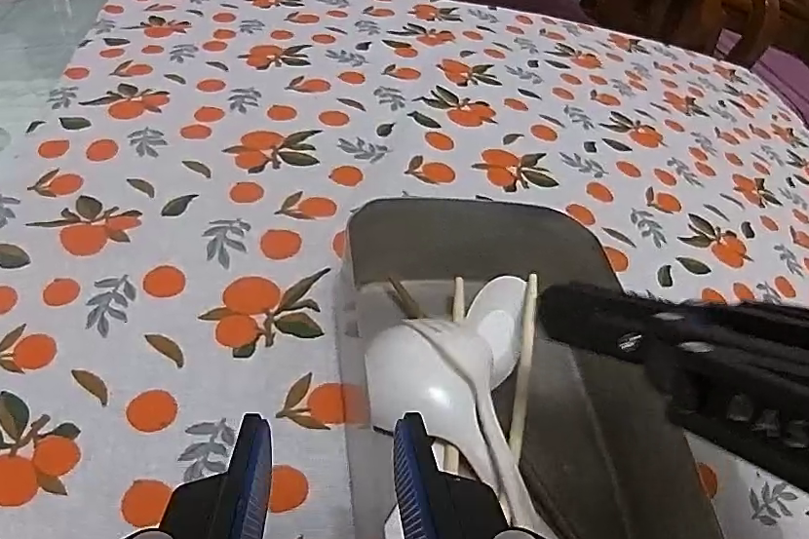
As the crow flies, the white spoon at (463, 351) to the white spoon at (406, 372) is 2.6 cm.
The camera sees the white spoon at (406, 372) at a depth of 23.7 cm.
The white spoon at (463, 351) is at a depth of 24.3 cm.
